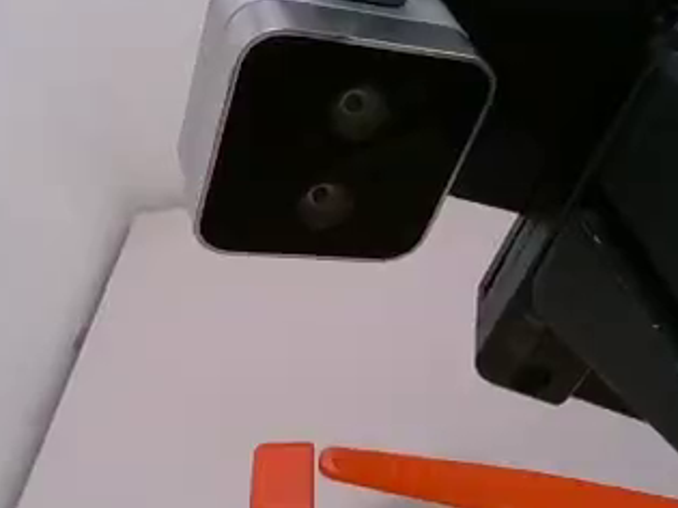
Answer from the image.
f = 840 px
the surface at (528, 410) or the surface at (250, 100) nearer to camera The surface at (250, 100) sits closer.
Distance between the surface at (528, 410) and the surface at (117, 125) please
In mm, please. 580 mm or so.
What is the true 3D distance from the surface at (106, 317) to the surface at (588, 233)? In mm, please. 766 mm
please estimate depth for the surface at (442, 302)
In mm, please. Roughly 743 mm from the viewpoint.
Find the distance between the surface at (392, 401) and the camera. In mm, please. Looks like 646 mm.
